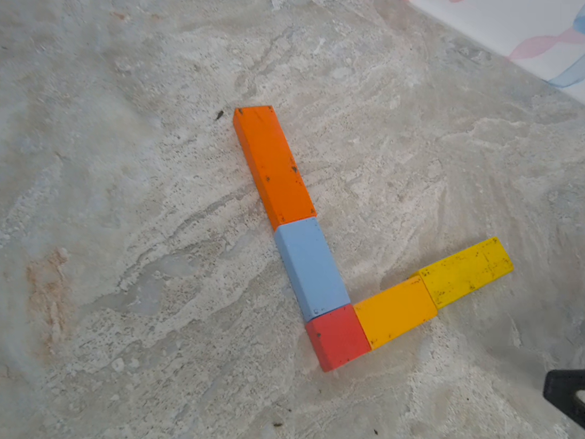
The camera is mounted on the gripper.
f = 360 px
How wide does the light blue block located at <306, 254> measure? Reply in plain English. Close to 3.1 centimetres.
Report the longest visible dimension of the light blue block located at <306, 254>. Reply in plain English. That's around 5.9 centimetres.
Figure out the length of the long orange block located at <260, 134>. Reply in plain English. About 8.6 centimetres, I think.
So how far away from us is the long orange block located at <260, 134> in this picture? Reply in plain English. Roughly 25.0 centimetres.
